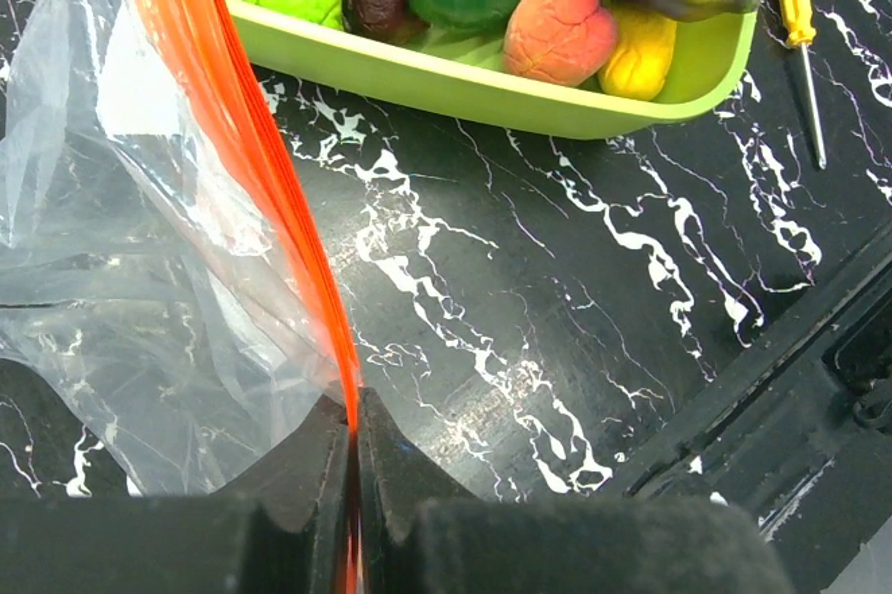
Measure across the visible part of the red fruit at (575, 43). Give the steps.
Real size ~ 6.4 cm
Opposite edges: (504, 43), (615, 43)
Apparent size = 615 - 504 = 111 px
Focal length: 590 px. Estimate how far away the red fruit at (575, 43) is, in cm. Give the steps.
Distance from the camera = focal length * real size / apparent size = 590 * 6.4 / 111 = 34.0 cm
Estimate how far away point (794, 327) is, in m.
0.40
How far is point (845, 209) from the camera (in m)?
0.42
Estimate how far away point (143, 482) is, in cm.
31.6
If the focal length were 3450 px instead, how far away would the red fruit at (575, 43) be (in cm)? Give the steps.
Distance from the camera = focal length * real size / apparent size = 3450 * 6.4 / 111 = 198.9 cm
